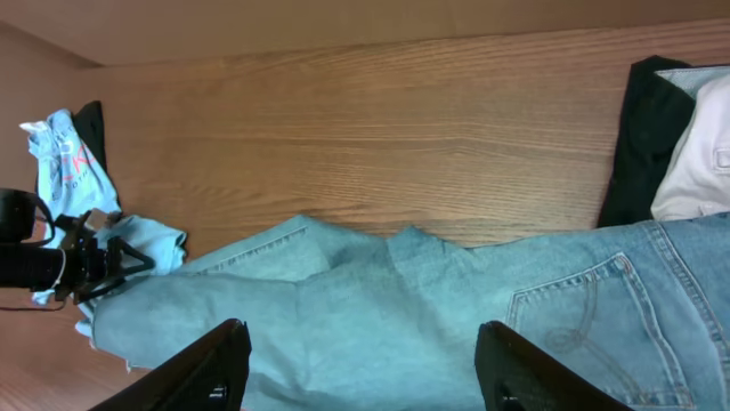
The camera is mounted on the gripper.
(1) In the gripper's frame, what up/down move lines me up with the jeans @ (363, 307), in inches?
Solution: 8.7 inches down.
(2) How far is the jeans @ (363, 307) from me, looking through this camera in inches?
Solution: 17.2 inches.
